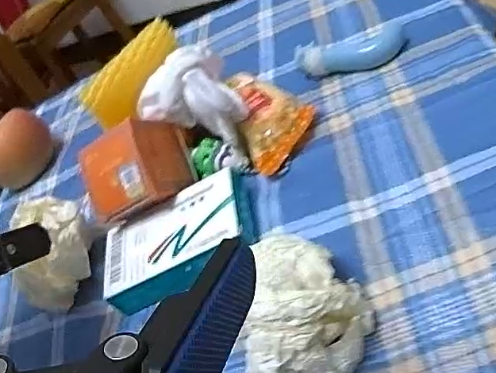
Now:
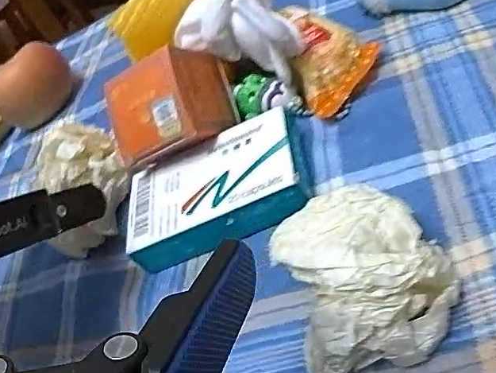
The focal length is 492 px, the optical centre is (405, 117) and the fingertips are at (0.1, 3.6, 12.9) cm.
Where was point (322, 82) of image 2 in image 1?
[265, 143]
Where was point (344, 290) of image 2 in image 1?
[266, 320]
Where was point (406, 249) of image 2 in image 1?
[320, 286]
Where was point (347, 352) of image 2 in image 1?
[275, 372]
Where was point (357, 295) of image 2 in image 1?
[277, 324]
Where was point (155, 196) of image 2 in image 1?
[126, 249]
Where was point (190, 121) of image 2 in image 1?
[151, 183]
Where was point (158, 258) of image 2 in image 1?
[131, 301]
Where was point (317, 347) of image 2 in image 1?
[253, 369]
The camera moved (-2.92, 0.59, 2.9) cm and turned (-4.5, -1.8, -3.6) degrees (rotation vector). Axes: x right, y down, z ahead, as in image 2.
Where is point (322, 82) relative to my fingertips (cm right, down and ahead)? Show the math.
In image 1: (265, 143)
Lens distortion: too large to triangulate
Estimated depth ≈ 23.7 cm
Right of the camera = (x − centre x) × depth / focal length = (322 − 405) × 23.7 / 492 = -4.0 cm
Down from the camera = (y − centre y) × depth / focal length = (82 − 117) × 23.7 / 492 = -1.7 cm
Offset = (right, down, depth) − fingertips = (-4.0, -1.7, 23.7) − (0.1, 3.6, 12.9) = (-4.1, -5.3, 10.8) cm
Is that point where the fingertips would close? no
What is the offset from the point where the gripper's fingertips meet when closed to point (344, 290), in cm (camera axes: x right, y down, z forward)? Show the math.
In image 1: (266, 320)
Lens distortion: too large to triangulate
Estimated depth ≈ 13.2 cm
Right of the camera ≈ -1.7 cm
Down from the camera ≈ 4.9 cm
Offset = (right, down, depth) − fingertips = (-1.7, 4.9, 13.2) − (0.1, 3.6, 12.9) = (-1.8, 1.3, 0.3) cm
Is that point where the fingertips would close? maybe
